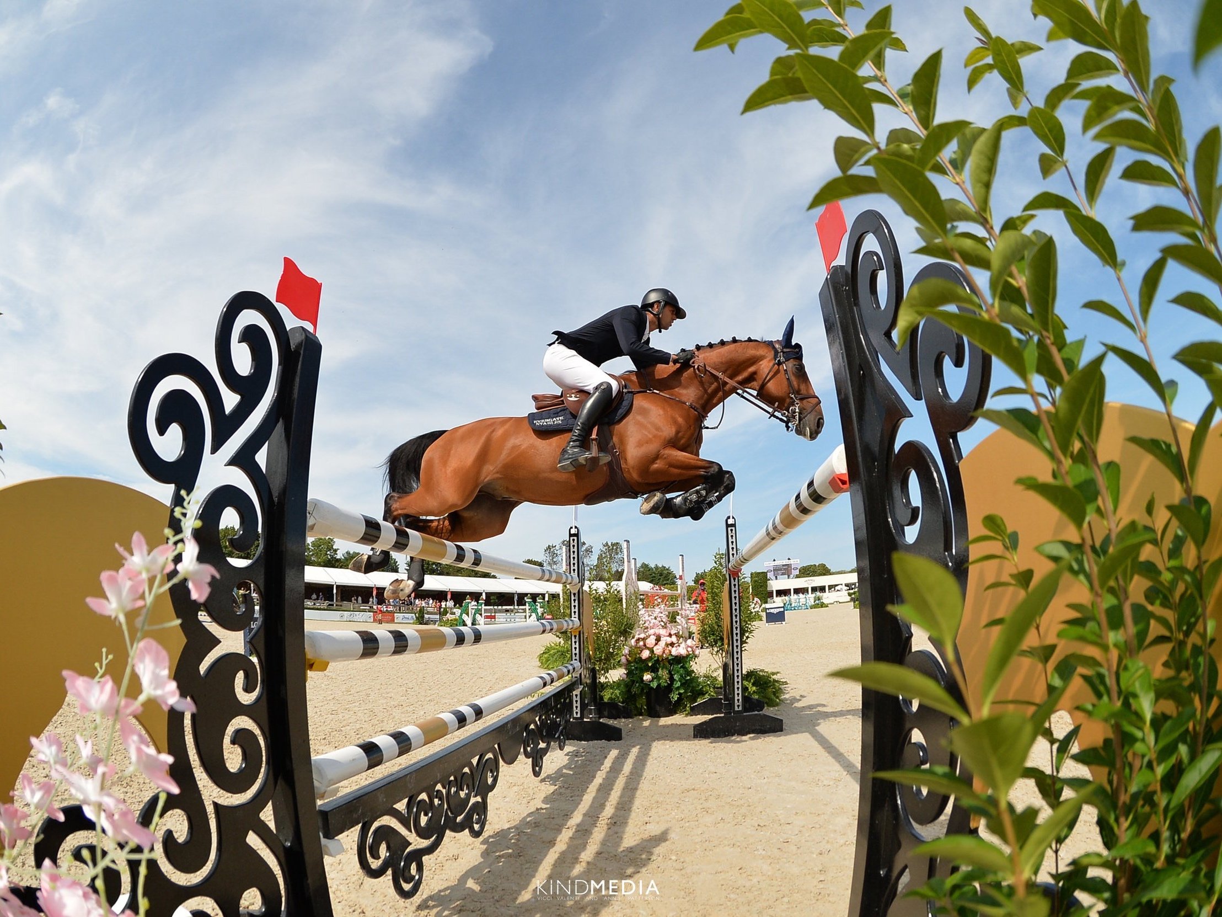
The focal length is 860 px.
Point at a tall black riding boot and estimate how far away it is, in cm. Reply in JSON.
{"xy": [584, 428], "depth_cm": 443.9}
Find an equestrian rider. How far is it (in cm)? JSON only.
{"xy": [601, 348], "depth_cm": 502.3}
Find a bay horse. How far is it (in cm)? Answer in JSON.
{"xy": [642, 439], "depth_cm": 452.5}
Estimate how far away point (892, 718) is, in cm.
180.9
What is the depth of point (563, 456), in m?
4.430
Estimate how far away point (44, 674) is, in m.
1.957
